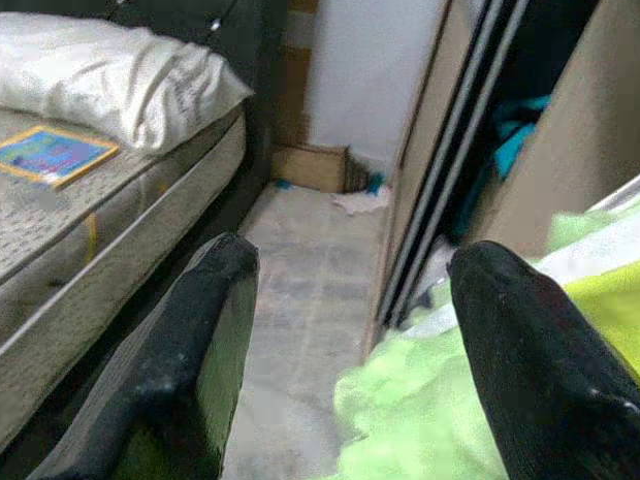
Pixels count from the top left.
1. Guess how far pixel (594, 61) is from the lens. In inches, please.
24.9in
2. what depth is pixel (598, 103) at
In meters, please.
0.662m
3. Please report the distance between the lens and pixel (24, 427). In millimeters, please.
646mm
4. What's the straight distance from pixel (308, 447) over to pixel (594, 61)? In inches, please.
34.3in
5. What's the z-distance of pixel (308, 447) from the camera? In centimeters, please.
88.7cm
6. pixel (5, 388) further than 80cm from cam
nope
